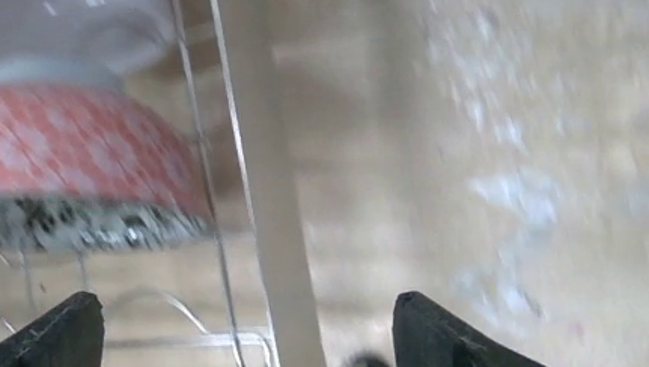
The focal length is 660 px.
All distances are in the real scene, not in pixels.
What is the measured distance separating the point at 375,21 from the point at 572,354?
14.5cm

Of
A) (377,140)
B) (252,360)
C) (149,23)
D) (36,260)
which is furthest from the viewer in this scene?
(36,260)

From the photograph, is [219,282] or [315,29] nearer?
[315,29]

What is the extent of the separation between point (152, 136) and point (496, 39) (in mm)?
126

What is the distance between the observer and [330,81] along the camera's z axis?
0.275 m

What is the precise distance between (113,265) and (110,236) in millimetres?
79

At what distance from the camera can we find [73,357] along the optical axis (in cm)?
11.7

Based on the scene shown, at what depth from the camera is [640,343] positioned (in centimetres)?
23.1

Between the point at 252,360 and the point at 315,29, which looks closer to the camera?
the point at 315,29

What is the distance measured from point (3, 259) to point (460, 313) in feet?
0.920

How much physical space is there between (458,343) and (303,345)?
126 millimetres

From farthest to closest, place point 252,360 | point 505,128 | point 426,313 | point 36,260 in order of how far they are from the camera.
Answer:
point 36,260 → point 252,360 → point 505,128 → point 426,313

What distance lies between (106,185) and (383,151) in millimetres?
113

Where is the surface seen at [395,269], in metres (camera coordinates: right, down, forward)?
(0.028, 0.036, 0.269)

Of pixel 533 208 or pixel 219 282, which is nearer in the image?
pixel 533 208

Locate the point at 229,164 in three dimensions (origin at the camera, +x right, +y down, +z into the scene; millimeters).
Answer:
(-45, -8, 302)

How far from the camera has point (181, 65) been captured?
0.310 m

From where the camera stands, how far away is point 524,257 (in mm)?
246

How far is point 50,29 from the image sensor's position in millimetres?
215

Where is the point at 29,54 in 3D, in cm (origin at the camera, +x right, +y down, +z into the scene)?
(-10.4, -4.5, 22.5)

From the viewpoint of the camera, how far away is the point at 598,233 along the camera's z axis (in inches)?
9.23

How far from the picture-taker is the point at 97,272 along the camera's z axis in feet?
1.141

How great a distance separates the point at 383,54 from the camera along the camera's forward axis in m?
0.265
